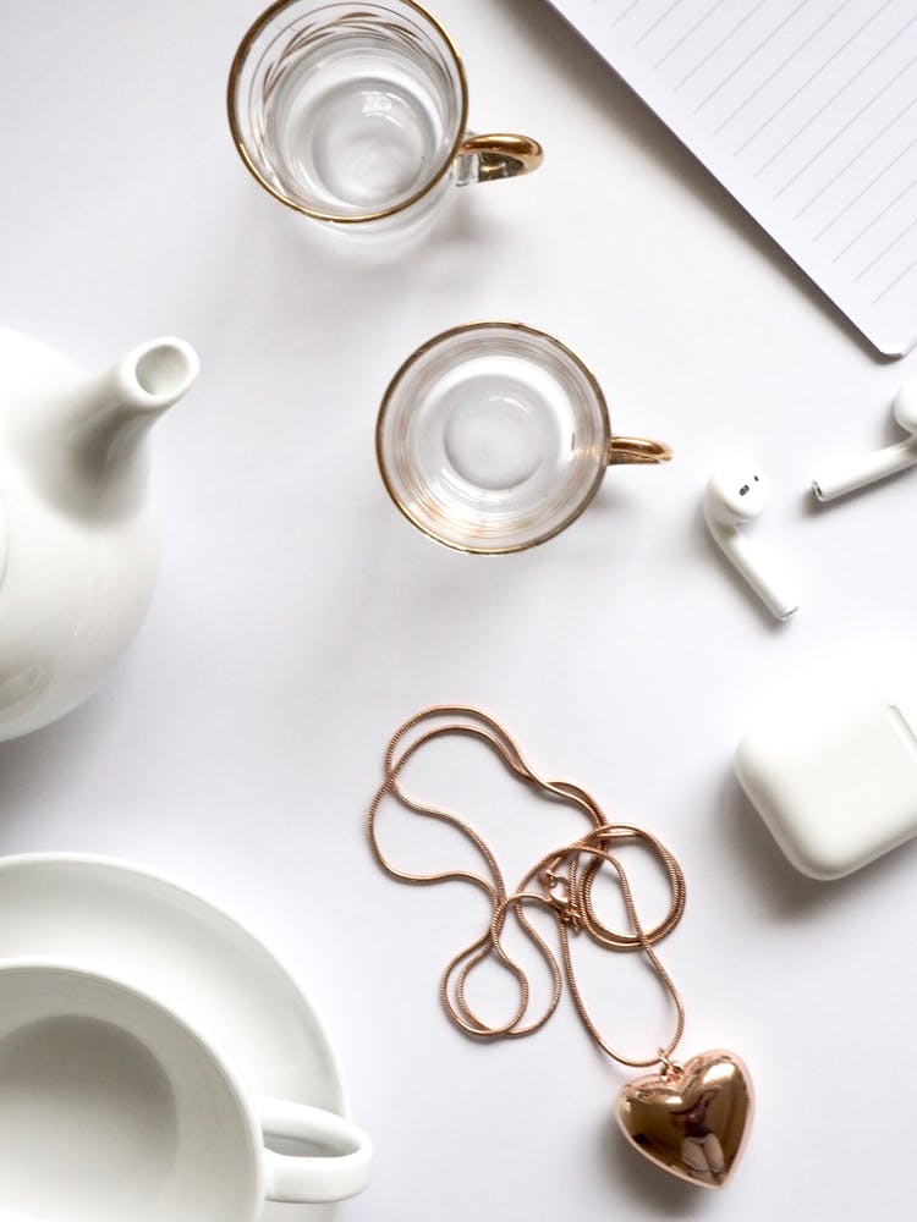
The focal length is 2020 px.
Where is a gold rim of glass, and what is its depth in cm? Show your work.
Pixel: (449, 336)
Opposite edges: (466, 554), (515, 324)
Size in pixels = √((515 - 466)² + (554 - 324)²) = 235 px
Actual size ≈ 5.4 cm
Distance from the camera = focal length · actual size / size in pixels = 2020 · 5.4 / 235 = 46.4 cm
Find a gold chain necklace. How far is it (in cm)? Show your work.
Pixel: (561, 885)
Opposite edges: (415, 716), (730, 1171)
Size in pixels = √((730 - 415)² + (1171 - 716)²) = 553 px
Actual size ≈ 13.3 cm
Distance from the camera = focal length · actual size / size in pixels = 2020 · 13.3 / 553 = 48.6 cm
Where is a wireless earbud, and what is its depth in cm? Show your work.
Pixel: (734, 513)
Opposite edges: (723, 464), (778, 618)
Size in pixels = √((778 - 723)² + (618 - 464)²) = 164 px
Actual size ≈ 3.9 cm
Distance from the camera = focal length · actual size / size in pixels = 2020 · 3.9 / 164 = 48.0 cm
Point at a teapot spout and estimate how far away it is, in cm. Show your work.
Pixel: (105, 428)
Opposite edges: (47, 496), (181, 340)
Size in pixels = √((181 - 47)² + (496 - 340)²) = 206 px
Actual size ≈ 4.2 cm
Distance from the camera = focal length · actual size / size in pixels = 2020 · 4.2 / 206 = 41.2 cm
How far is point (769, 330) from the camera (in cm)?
48.8
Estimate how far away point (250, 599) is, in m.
0.488
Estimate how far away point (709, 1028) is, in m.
0.490
